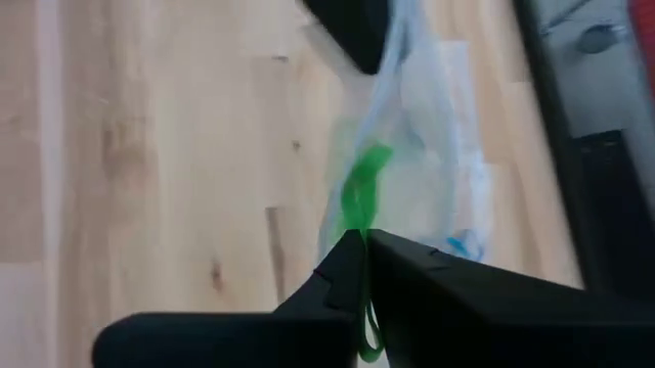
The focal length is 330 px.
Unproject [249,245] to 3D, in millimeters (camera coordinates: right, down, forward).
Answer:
(-73, 55, 305)

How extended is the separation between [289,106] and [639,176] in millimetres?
735

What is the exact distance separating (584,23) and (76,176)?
5.991 ft

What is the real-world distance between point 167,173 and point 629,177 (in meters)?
0.820

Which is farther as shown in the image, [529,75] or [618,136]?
[618,136]

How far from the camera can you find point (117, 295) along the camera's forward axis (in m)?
0.271

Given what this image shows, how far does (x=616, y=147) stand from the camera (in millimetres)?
656

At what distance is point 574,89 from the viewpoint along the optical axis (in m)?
1.414

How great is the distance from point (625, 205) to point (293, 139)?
2.247 ft

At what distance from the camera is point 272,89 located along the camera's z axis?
33.8 centimetres

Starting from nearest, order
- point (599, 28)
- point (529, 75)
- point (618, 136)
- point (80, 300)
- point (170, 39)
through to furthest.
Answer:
point (80, 300) → point (170, 39) → point (529, 75) → point (618, 136) → point (599, 28)

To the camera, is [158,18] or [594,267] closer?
[158,18]

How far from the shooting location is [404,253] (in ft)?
0.259

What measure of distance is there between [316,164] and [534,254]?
0.906ft

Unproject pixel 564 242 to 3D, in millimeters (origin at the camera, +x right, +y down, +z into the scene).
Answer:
(285, 68, 398)

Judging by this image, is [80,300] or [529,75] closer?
[80,300]

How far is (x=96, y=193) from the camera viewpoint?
0.281m

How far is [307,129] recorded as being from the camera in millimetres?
340

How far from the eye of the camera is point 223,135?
0.317m

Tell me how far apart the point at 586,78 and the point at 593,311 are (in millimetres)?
1844

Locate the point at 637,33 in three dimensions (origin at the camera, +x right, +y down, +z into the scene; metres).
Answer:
(0.950, -0.472, 1.017)

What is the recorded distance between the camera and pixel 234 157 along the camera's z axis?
0.316 m

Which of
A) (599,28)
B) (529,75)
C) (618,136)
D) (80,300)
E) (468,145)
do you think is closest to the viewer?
(80,300)
